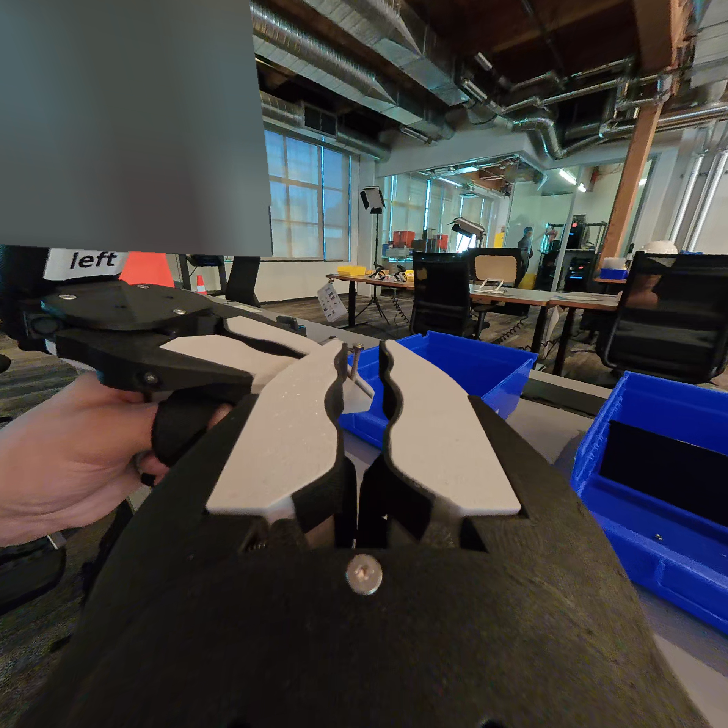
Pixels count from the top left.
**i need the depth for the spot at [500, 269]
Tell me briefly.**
About 2.59 m from the camera.

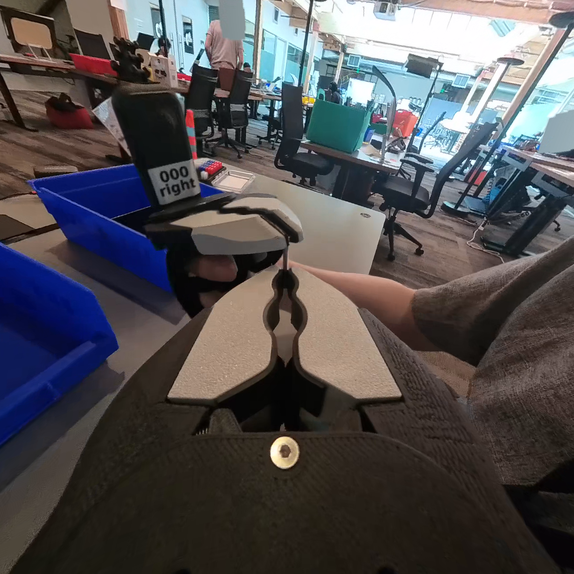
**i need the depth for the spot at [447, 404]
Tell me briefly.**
About 0.06 m from the camera.

